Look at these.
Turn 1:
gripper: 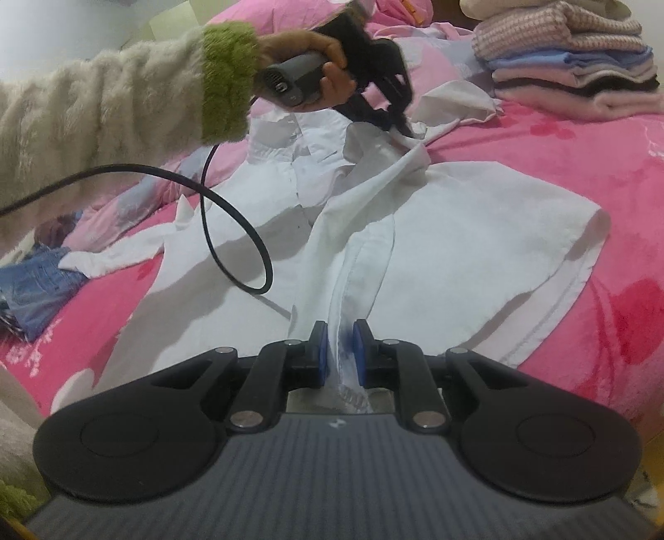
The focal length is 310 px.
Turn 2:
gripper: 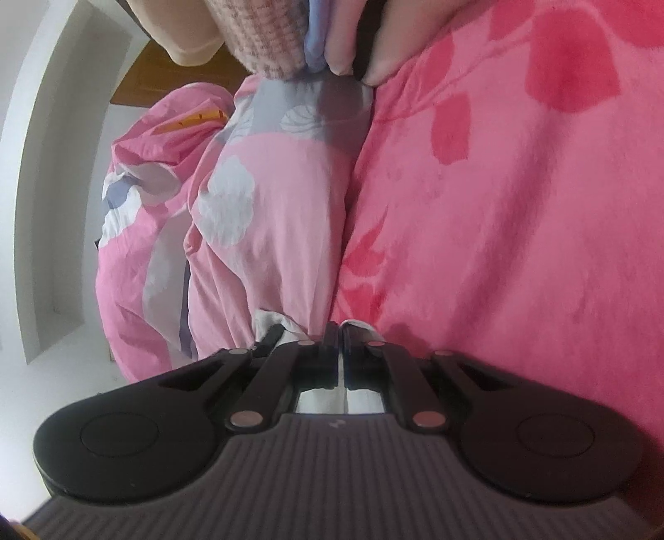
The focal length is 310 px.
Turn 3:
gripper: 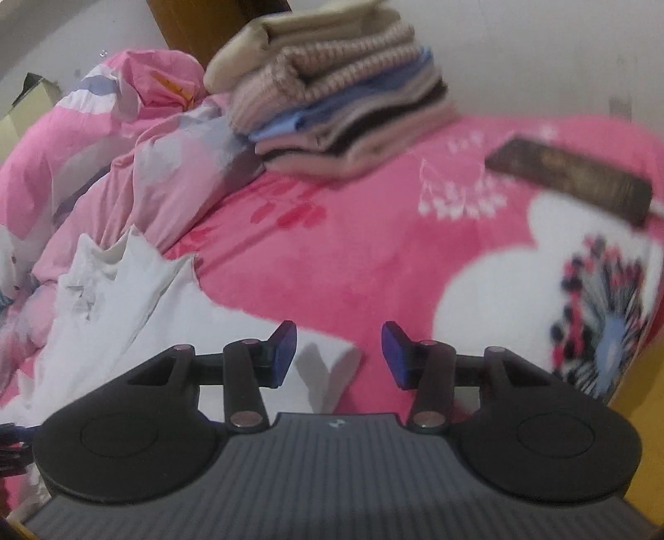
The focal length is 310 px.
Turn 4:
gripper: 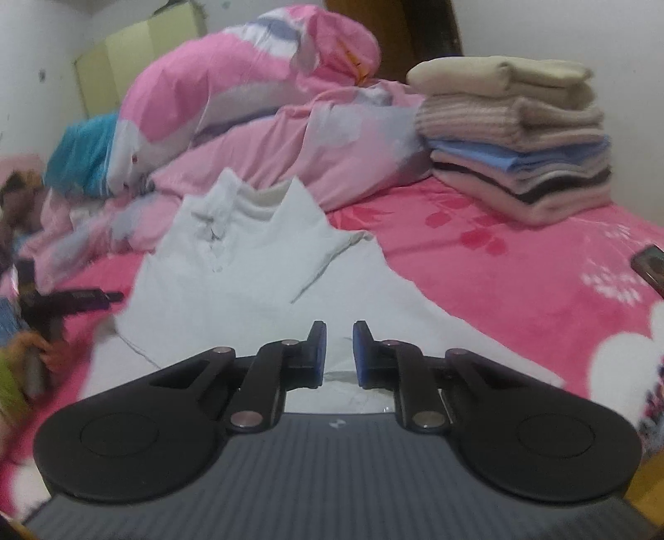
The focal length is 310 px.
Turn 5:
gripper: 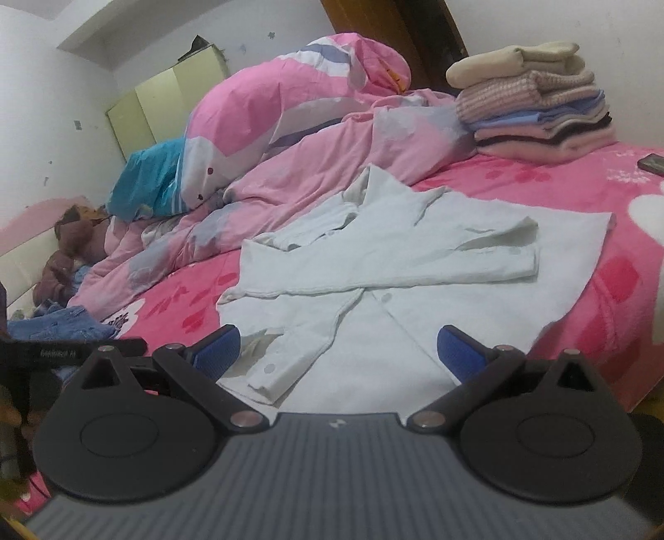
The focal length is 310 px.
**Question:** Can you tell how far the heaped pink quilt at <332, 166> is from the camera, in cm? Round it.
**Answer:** 72

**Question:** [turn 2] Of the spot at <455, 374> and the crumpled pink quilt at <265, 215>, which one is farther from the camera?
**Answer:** crumpled pink quilt at <265, 215>

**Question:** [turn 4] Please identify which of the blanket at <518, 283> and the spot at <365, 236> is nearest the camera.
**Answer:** blanket at <518, 283>

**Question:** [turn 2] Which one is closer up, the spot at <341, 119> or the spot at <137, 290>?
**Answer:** spot at <341, 119>

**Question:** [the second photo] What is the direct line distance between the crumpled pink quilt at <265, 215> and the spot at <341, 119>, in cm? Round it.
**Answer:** 10

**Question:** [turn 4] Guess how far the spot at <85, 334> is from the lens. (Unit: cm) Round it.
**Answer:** 32

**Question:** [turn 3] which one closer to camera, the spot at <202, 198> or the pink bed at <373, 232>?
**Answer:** pink bed at <373, 232>

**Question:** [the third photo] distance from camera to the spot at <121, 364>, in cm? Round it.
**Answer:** 24

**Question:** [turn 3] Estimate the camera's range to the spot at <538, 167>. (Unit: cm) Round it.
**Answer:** 21

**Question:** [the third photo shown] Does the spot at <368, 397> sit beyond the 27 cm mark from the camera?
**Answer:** no

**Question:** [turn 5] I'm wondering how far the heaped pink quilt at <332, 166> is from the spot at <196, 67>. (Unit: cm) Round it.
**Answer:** 194

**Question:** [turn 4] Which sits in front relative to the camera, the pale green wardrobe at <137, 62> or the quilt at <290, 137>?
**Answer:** quilt

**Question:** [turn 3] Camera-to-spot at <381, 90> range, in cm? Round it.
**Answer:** 30

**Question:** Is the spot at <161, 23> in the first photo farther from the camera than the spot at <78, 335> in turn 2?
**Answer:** no

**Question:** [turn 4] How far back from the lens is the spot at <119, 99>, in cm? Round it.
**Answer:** 160

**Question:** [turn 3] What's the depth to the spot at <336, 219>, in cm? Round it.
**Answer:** 29

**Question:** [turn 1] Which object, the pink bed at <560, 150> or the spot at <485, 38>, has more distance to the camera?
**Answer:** spot at <485, 38>

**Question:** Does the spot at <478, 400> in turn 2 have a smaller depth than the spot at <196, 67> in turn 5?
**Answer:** yes

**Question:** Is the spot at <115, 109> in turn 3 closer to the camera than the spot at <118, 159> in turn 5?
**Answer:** yes

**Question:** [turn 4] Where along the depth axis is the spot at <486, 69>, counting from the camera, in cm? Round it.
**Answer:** 26

